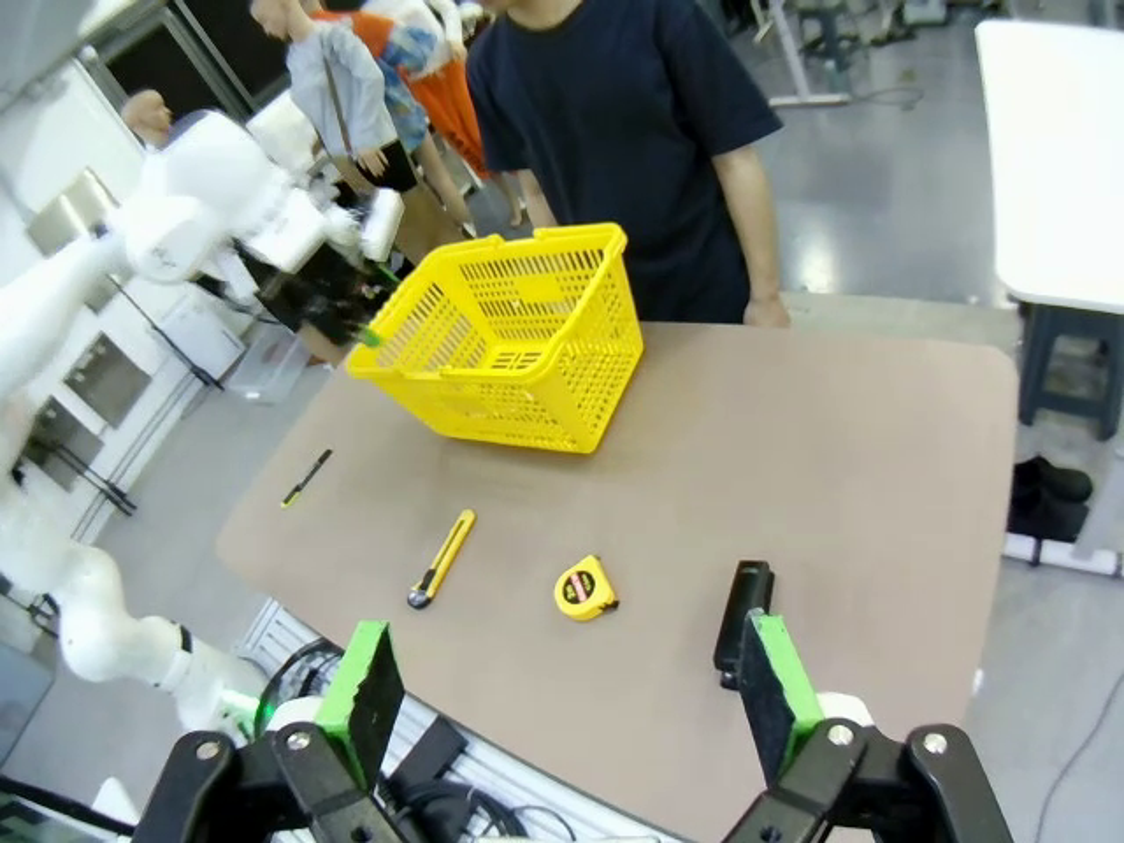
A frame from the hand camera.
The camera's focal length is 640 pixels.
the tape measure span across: 6.0 centimetres.
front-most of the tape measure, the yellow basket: The tape measure.
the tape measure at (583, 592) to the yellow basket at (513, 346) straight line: 47.4 centimetres.
